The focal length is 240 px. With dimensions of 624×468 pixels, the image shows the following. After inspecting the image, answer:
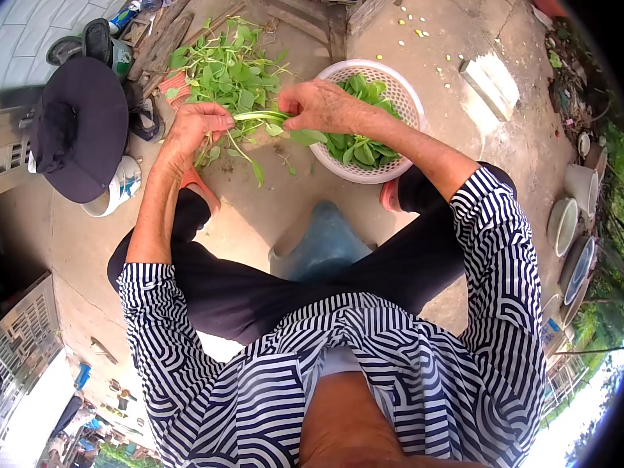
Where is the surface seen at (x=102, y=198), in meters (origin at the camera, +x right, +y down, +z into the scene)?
(-0.677, -0.126, 0.552)

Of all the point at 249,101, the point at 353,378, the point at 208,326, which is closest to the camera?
the point at 353,378

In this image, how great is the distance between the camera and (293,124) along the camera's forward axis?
28.8cm

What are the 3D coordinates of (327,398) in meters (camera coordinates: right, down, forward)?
(0.019, 0.143, 0.174)

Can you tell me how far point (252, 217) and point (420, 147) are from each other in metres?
0.557

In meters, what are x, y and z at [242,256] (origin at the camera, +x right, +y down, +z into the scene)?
(-0.225, 0.071, 0.748)

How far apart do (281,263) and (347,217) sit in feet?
0.794

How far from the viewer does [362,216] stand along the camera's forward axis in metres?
0.714

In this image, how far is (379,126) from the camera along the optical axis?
23.8 cm

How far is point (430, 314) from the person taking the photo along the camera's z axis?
3.367ft

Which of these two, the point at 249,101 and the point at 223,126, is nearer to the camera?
the point at 223,126

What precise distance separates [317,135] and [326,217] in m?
0.275

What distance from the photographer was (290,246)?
0.741m

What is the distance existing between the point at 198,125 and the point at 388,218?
24.11 inches

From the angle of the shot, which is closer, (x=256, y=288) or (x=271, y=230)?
(x=256, y=288)

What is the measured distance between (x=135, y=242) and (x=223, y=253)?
0.520 metres

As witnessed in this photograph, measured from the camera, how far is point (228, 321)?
0.370 m

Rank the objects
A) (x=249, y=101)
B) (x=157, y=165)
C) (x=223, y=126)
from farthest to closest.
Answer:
(x=249, y=101) → (x=223, y=126) → (x=157, y=165)

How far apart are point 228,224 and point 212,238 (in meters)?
0.079

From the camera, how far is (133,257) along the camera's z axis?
23.6cm

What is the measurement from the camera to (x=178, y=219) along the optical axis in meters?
0.457

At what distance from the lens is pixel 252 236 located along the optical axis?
724 millimetres

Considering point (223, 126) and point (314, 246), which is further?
point (314, 246)
